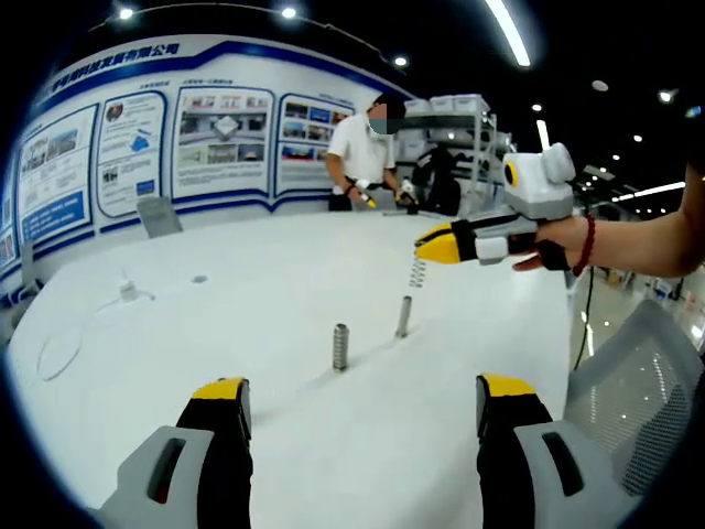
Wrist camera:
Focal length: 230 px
Can you tell me which is farther away, the spot at pixel x=488, y=182 or the spot at pixel x=413, y=363?
The spot at pixel x=488, y=182.
How far is the spot at pixel x=524, y=344 from me, looking through this camera (millimeters)?
Roughly 280 millimetres.
Can you tell how far the spot at pixel x=285, y=193 is from the camera (millimeters)?
Roughly 2257 millimetres.
please estimate depth for the spot at pixel x=358, y=450
(Unit: millimeters)
Roughly 151 millimetres.
Checking: how far is the spot at pixel x=305, y=411 from my camera right now (millimeters)?
Roughly 185 millimetres.
How far from the camera would you say the spot at pixel x=447, y=454 is (millimeters)?
Roughly 142 millimetres.
Tell me how far it is between the spot at pixel x=524, y=344 and the spot at pixel x=447, y=454. (Unit: millimeters)
Roughly 230 millimetres.
